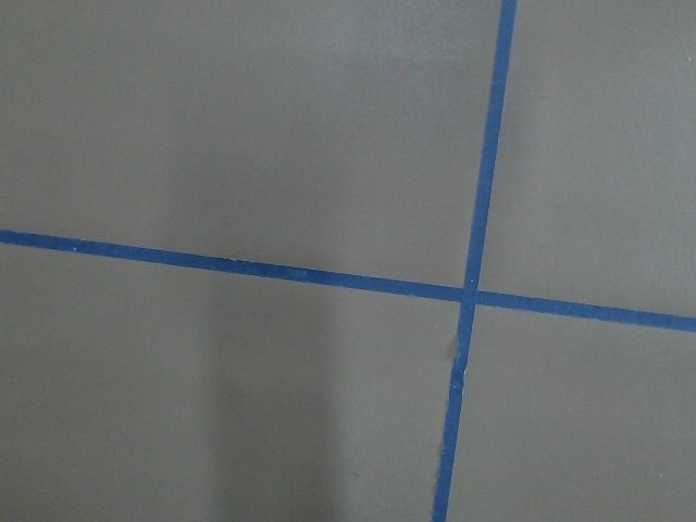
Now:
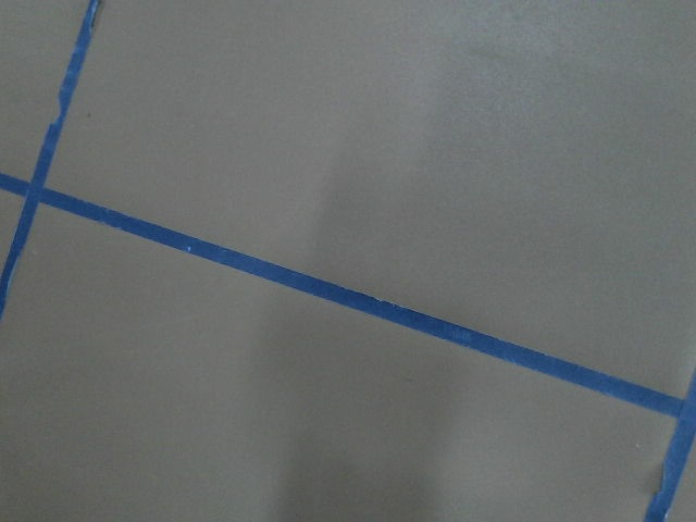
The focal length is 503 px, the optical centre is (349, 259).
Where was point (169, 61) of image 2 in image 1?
[24, 97]
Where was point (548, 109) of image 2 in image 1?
[332, 91]
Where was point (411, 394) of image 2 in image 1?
[272, 326]
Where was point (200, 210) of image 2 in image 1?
[77, 216]
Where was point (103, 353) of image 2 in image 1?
[22, 348]
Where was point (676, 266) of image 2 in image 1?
[442, 193]
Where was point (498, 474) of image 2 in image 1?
[345, 370]
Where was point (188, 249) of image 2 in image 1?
[74, 249]
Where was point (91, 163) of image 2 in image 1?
out of view
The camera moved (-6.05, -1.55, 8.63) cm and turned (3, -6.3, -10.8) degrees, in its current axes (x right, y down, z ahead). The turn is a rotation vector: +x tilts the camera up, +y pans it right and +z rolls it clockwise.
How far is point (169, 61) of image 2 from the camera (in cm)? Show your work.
Match in image 1: (24, 97)
Lens distortion: small
With the camera's turn undone = (24, 97) rotated by (-3, 6.3, 10.8) degrees = (132, 85)
Disparity in x = 132 - 169 = -37 px
Pixels from centre = 132 - 349 = -217 px
Depth = (focal length × move right - pixels from centre × move ahead) / disparity = (503 × (-6.05) - (-217) × 8.63) / (-37) = (-3043.15 - (-1872.71)) / (-37) = -1170.44 / (-37) = 31.6 cm
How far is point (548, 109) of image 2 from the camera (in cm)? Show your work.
Match in image 1: (332, 91)
Lens distortion: small
With the camera's turn undone = (332, 91) rotated by (-3, 6.3, 10.8) degrees = (416, 124)
Disparity in x = 416 - 548 = -132 px
Pixels from centre = 416 - 349 = 67 px
Depth = (focal length × move right - pixels from centre × move ahead) / disparity = (503 × (-6.05) - 67 × 8.63) / (-132) = (-3043.15 - 578.21) / (-132) = -3621.36 / (-132) = 27.4 cm
